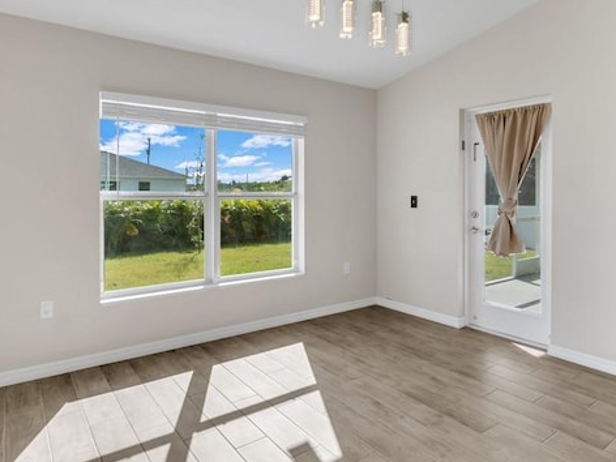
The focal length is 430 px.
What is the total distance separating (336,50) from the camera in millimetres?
3809

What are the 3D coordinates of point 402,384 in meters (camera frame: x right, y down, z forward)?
(0.63, 1.02, 2.99)

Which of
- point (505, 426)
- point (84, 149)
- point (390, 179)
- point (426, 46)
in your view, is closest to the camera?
point (505, 426)

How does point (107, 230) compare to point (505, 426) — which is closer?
point (505, 426)

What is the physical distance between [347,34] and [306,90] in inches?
89.4

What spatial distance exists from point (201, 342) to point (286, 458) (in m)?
1.76

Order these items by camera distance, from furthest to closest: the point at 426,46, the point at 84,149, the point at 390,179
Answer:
1. the point at 390,179
2. the point at 426,46
3. the point at 84,149

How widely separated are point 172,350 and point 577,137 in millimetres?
3512

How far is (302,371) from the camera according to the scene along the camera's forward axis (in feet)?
10.4

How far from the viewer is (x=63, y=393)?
108 inches

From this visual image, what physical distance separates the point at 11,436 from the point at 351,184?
3573 millimetres

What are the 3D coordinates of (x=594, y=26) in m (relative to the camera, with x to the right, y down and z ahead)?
(2.03, -1.46, 3.14)

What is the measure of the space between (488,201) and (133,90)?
3.22m

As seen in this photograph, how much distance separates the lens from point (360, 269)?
491 cm

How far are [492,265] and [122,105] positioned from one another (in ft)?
11.4

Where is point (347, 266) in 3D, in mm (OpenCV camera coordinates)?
(427, 386, 4784)

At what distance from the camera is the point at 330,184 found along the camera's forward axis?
4.55 meters

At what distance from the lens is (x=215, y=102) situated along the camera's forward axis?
3.69 meters

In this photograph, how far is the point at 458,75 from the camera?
160 inches

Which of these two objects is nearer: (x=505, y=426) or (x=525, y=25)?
(x=505, y=426)

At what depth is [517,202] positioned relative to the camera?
151 inches

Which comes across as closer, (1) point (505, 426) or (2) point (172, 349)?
(1) point (505, 426)

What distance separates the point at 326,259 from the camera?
4593mm
